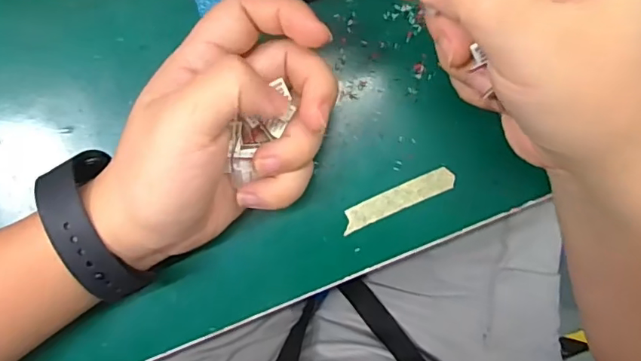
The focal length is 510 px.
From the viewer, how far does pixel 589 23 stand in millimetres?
181

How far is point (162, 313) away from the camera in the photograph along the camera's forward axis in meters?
0.286

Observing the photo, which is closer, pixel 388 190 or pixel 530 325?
pixel 388 190

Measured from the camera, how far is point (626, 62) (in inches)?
7.23

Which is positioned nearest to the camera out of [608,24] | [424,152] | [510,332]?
[608,24]

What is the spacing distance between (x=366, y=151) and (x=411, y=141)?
2.4 centimetres

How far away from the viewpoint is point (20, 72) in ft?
0.957

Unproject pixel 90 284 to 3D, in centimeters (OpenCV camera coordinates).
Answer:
(-10.7, 4.9, 23.0)

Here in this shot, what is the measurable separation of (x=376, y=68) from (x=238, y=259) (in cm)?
13.0

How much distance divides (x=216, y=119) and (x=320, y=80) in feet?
0.164

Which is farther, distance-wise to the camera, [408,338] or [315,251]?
[408,338]

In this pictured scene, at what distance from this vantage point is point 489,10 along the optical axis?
177 mm

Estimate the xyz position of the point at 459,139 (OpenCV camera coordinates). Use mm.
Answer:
(73, -22, 283)

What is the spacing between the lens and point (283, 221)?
288 millimetres

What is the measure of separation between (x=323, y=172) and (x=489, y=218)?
0.091 metres

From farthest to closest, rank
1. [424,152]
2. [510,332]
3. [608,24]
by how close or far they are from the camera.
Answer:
[510,332] → [424,152] → [608,24]

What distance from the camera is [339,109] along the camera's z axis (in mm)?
285

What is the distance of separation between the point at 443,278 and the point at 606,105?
1.040 feet

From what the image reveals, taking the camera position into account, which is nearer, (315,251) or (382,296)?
(315,251)

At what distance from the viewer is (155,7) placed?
280 millimetres

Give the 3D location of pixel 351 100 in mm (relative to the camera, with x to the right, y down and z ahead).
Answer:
(16, -44, 285)

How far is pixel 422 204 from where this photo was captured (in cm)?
28.6

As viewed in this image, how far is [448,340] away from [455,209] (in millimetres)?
226
